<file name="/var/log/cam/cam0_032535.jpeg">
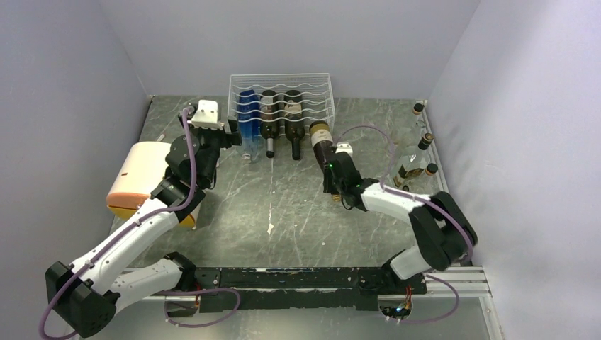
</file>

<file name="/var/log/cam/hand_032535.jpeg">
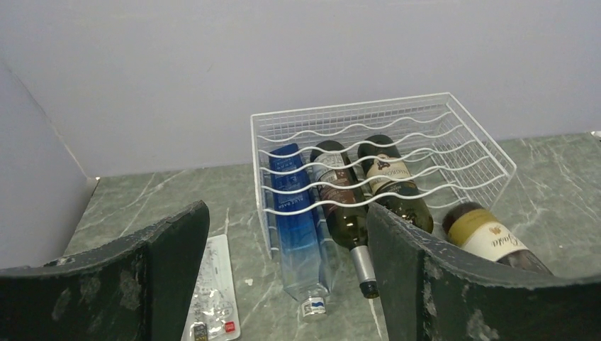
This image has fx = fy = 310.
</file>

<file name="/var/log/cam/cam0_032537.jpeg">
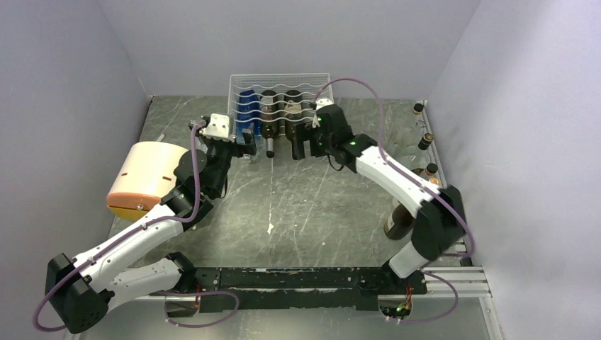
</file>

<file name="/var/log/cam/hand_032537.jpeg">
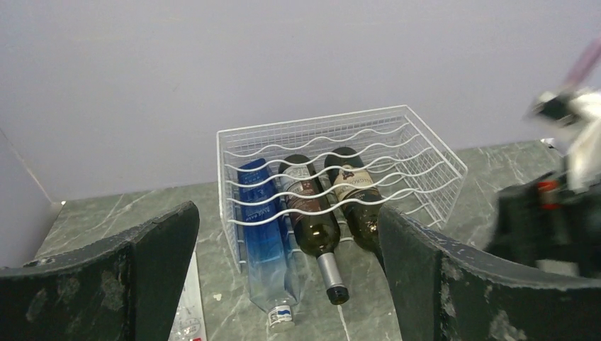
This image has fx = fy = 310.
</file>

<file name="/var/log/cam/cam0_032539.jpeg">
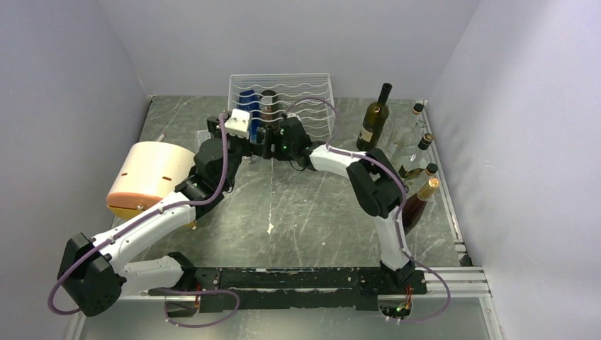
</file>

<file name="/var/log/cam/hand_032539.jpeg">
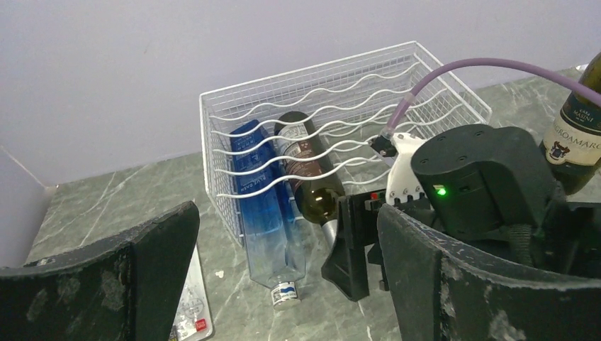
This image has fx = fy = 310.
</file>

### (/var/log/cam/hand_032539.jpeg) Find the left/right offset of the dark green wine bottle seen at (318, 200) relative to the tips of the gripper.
About 3.1 cm to the right.

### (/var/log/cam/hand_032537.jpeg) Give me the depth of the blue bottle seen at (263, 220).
It's about 44.8 cm away.

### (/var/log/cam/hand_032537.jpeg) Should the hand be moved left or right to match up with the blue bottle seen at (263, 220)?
Confirmed: left.

